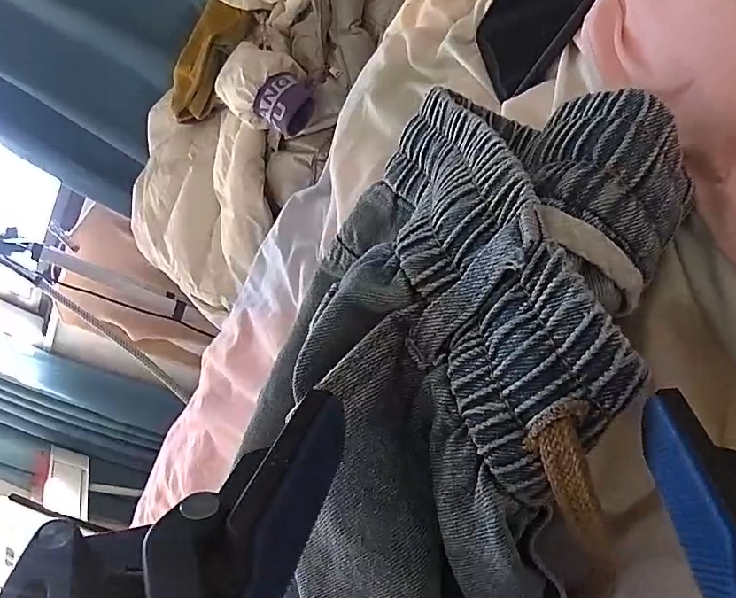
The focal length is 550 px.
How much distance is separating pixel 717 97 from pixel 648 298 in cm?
7.7

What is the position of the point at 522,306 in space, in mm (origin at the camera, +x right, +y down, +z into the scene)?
(39, 2, 134)

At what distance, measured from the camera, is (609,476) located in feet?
0.557

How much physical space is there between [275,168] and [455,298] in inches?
31.33

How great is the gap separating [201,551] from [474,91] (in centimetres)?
32.9

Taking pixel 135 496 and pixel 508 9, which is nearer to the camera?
pixel 508 9

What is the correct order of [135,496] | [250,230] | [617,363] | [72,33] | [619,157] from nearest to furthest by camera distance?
[617,363] < [619,157] < [250,230] < [72,33] < [135,496]

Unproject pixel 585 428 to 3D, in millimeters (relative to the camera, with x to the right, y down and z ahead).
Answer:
(53, 33, 125)

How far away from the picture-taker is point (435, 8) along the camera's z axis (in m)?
0.379

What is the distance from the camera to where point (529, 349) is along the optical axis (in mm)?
132

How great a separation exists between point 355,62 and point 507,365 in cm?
75.6

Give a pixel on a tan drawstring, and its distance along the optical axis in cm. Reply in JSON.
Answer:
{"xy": [574, 484], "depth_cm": 12.4}

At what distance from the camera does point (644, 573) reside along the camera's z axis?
0.156 metres

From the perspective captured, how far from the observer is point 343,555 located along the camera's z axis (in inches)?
6.06

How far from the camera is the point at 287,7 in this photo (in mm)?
809

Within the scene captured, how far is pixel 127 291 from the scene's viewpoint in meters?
1.296

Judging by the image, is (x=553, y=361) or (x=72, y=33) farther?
(x=72, y=33)

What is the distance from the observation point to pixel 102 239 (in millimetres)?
1389
